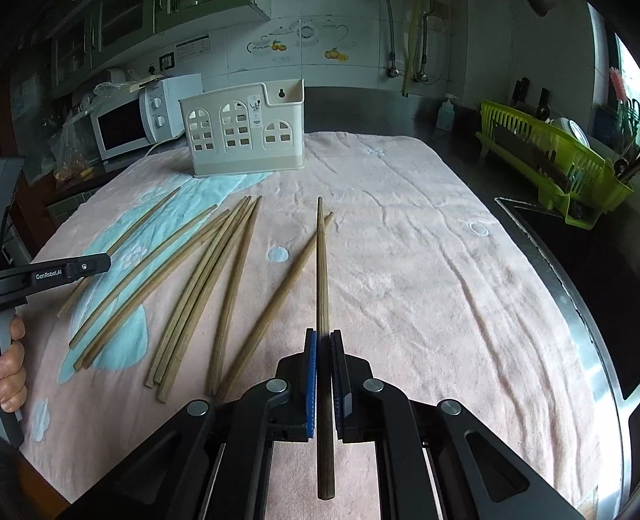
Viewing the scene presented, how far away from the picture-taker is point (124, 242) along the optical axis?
254mm

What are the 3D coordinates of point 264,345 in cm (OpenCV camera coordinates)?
(-3.7, 5.6, 15.9)

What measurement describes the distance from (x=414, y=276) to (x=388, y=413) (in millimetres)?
158

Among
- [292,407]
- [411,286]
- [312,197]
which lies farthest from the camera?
[312,197]

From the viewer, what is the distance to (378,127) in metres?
0.737

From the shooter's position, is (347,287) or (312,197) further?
(312,197)

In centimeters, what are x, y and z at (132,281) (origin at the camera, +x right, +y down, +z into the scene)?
(-18.9, 1.9, 20.5)

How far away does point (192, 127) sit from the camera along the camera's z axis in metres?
0.327

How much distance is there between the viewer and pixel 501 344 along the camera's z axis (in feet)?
0.485

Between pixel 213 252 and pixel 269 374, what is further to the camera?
pixel 213 252

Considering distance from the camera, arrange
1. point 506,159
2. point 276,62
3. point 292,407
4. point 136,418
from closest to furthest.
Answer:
point 292,407, point 136,418, point 506,159, point 276,62

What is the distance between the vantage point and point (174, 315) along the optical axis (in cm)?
16.9

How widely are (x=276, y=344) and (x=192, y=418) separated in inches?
4.09

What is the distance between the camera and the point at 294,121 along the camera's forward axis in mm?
332

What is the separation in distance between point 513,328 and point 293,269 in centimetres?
19.4

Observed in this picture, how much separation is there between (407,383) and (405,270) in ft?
0.335

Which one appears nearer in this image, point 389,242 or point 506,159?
point 389,242

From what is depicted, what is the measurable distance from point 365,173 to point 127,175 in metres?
0.559

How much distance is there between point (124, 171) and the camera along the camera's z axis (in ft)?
1.653

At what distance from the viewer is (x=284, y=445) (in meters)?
0.110

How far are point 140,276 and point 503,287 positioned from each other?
35.3 cm

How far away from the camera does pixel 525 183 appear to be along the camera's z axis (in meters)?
0.454

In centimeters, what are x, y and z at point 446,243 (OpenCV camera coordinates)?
(13.0, -1.8, 23.8)
